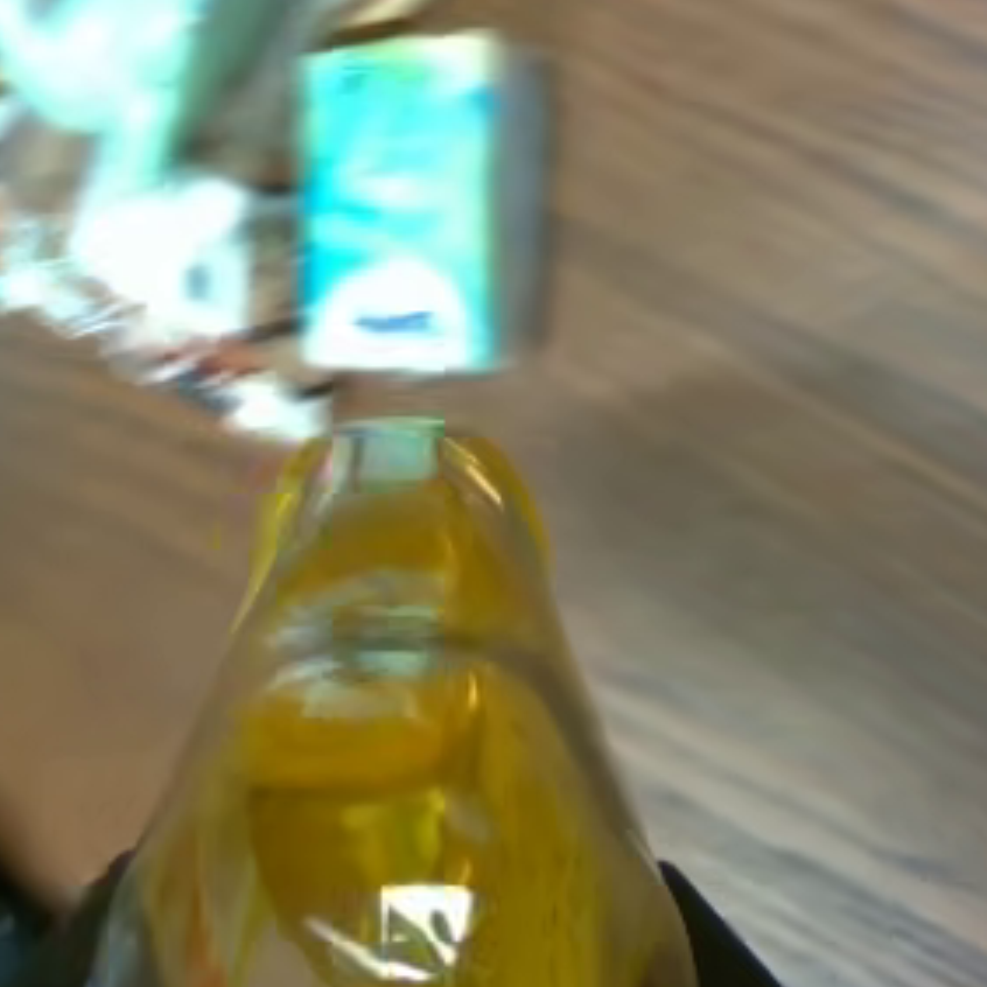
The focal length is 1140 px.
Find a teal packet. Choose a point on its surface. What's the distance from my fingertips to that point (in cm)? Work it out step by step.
Where the fingertips would meet: at (431, 919), depth: about 9.5 cm
Teal packet: at (425, 106), depth: about 25.4 cm
Forward = object depth - fingertip depth = 25.4 - 9.5 = 15.9 cm
Right of the fingertips: about -0.2 cm
Down from the fingertips: about -12.3 cm
Straight-line distance = sqrt(forward^2 + right^2 + down^2) = sqrt(15.9^2 + (-0.2)^2 + (-12.3)^2) = 20.1 cm
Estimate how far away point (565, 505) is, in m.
0.28
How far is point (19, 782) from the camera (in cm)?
40.9
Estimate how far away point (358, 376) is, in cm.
30.6
